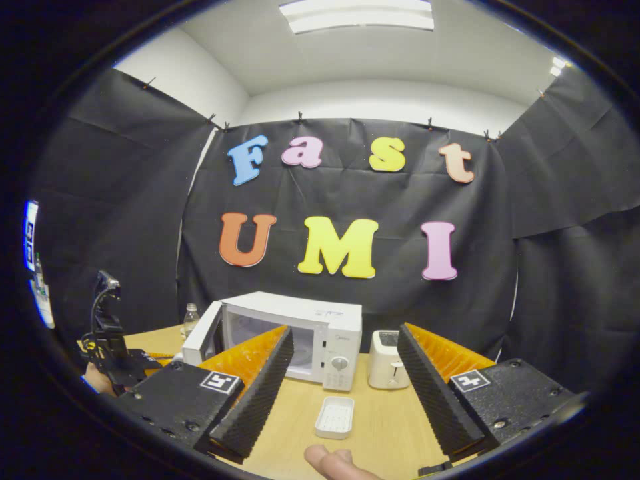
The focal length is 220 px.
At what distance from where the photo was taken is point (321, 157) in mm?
1153

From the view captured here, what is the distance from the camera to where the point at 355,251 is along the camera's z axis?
3.356 feet

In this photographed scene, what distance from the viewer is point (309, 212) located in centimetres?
109.7

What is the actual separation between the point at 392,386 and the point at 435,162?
1.219 meters

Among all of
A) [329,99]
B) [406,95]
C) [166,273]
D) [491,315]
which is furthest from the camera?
[329,99]

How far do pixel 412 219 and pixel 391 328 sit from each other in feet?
2.030

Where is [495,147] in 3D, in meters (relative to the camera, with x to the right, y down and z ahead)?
(1.101, -0.693, 0.909)

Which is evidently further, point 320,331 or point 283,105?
point 283,105

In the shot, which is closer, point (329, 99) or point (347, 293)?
point (347, 293)

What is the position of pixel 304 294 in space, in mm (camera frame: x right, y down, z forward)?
(-80, 301, 1019)

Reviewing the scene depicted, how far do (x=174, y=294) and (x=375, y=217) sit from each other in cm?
121.4

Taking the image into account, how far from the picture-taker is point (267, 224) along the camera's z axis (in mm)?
1102

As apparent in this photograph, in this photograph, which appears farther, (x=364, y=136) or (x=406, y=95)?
(x=406, y=95)

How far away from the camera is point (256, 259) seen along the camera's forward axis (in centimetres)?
106.7

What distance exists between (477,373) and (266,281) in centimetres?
106.2

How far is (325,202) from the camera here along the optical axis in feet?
3.613

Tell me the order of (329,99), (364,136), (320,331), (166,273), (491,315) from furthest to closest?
(329,99)
(364,136)
(166,273)
(491,315)
(320,331)

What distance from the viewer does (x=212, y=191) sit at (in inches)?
46.52

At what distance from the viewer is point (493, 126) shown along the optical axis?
1013mm

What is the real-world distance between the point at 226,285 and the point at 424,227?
107.6cm

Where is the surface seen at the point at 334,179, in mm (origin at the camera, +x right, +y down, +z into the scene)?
(74, -371, 1120)

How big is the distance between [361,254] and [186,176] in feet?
3.846

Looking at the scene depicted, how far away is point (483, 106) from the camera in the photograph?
112.3 cm
